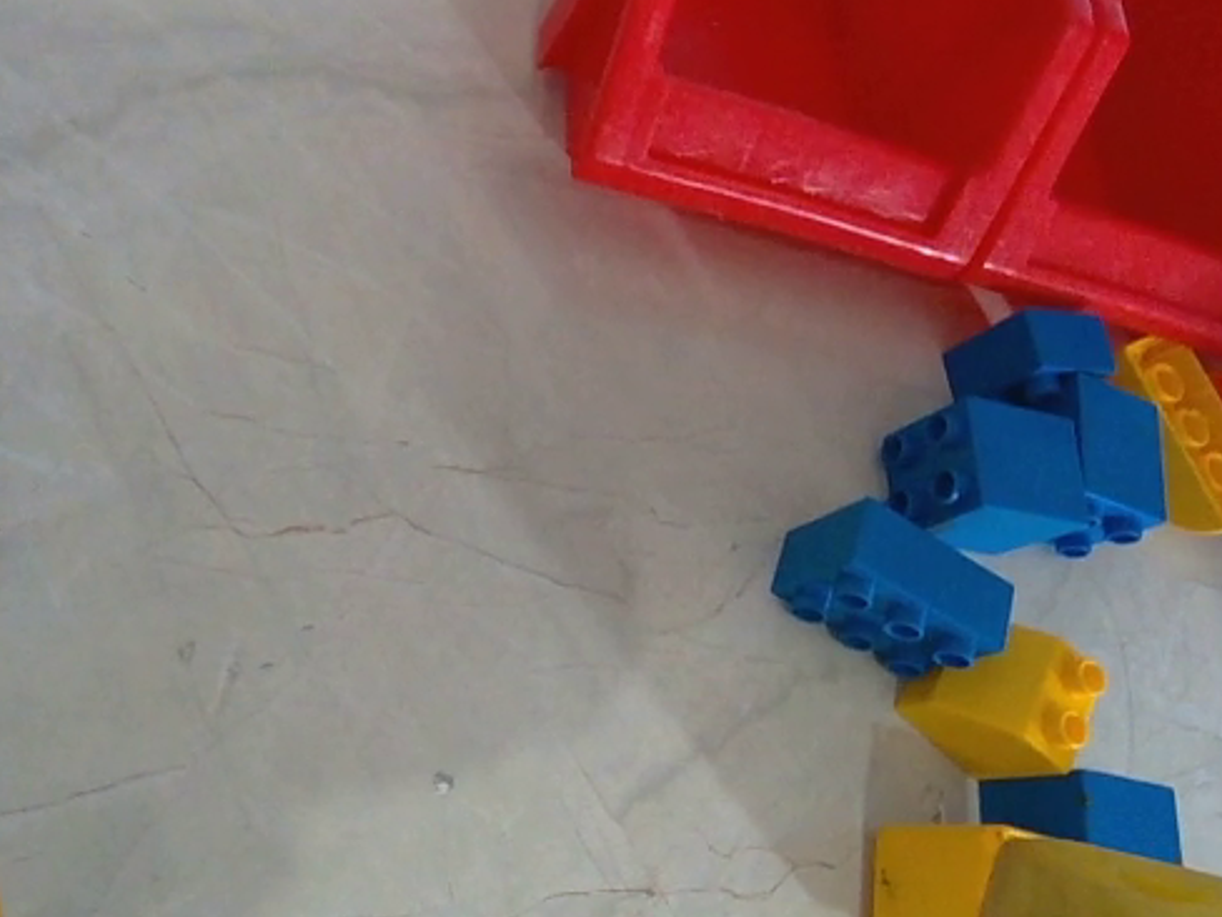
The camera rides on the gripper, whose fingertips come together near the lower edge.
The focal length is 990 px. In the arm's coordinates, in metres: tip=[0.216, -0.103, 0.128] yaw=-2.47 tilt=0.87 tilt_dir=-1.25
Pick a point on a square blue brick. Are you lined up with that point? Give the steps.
Square blue brick: at (902, 597)
Going straight down, the gripper lands at: (265, 885)
Error right in the image ~ 0.139 m
Error up in the image ~ 0.063 m
Image right, in the arm's axes = (cos(yaw), sin(yaw)) = (cos(-2.47), sin(-2.47)) = (-0.783, -0.622)
Image up, in the arm's axes = (-sin(yaw), cos(yaw)) = (0.622, -0.783)
Move = error right * image right + error up * image up = 0.139 * (-0.783, -0.622) + 0.063 * (0.622, -0.783) = (-0.070, -0.136) m
Target = tip + move = (0.216, -0.103) + (-0.070, -0.136) = (0.146, -0.239) m
Length of the move = sqrt((-0.070)**2 + (-0.136)**2) = 0.153 m
Lined up (within 0.02 m)? 0.153 >= 0.02, so no
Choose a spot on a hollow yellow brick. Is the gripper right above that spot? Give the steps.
Hollow yellow brick: at (1007, 715)
Going straight down, the gripper lands at: (265, 885)
Error right in the image ~ 0.174 m
Error up in the image ~ 0.038 m
Image right, in the arm's axes = (cos(yaw), sin(yaw)) = (cos(-2.47), sin(-2.47)) = (-0.783, -0.622)
Image up, in the arm's axes = (-sin(yaw), cos(yaw)) = (0.622, -0.783)
Move = error right * image right + error up * image up = 0.174 * (-0.783, -0.622) + 0.038 * (0.622, -0.783) = (-0.113, -0.138) m
Target = tip + move = (0.216, -0.103) + (-0.113, -0.138) = (0.103, -0.241) m
Length of the move = sqrt((-0.113)**2 + (-0.138)**2) = 0.178 m
Lined up (within 0.02 m)? 0.178 >= 0.02, so no
